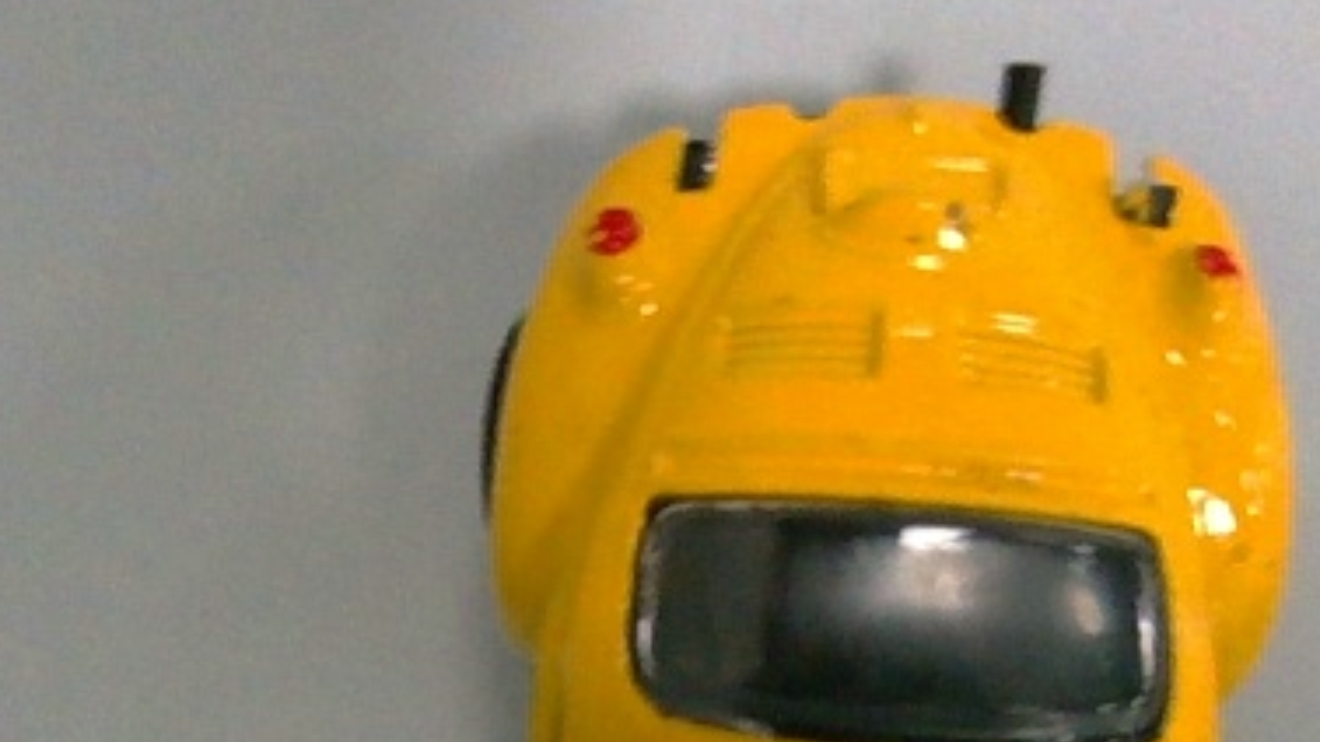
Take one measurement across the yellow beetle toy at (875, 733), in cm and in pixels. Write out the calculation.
Actual size ≈ 3.5 cm
Edges: (530, 733), (1220, 733)
Size in the image = 1220 - 530 = 690 px
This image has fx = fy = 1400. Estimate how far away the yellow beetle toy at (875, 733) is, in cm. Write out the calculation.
Distance = focal length × actual size / size in the image = 1400 × 3.5 / 690 = 7.1 cm
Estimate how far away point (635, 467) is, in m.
0.071
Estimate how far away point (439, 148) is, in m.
0.104
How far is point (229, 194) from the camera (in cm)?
10.9
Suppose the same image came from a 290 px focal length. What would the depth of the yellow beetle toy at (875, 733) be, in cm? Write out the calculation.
Distance = focal length × actual size / size in the image = 290 × 3.5 / 690 = 1.5 cm
